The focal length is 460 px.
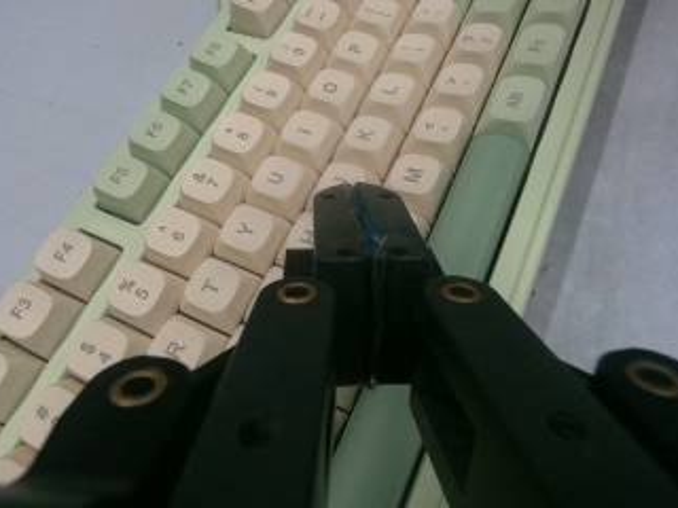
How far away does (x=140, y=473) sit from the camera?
0.158 ft

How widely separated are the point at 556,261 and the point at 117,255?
13.4cm

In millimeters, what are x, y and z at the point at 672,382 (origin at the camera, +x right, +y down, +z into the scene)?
(44, 17, 62)

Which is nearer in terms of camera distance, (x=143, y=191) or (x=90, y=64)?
(x=143, y=191)

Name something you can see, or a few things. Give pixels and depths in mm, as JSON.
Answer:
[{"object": "green space bar", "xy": [473, 202], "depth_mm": 126}, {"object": "keyboard", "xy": [229, 178], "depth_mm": 138}]

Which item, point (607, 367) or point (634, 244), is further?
point (634, 244)

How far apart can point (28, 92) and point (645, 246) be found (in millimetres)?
283

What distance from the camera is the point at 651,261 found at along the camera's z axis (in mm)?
138

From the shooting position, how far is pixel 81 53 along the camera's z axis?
241mm

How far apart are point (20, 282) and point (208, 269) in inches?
2.12

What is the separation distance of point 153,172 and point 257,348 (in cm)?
9.9

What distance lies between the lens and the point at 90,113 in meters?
0.22

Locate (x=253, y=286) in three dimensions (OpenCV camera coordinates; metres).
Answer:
(-0.024, 0.009, 0.127)

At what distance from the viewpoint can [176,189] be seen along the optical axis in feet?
0.47

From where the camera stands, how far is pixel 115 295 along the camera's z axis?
124mm

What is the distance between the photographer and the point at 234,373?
0.197 feet

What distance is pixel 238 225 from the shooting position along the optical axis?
5.19 inches

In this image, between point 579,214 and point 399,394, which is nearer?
point 399,394
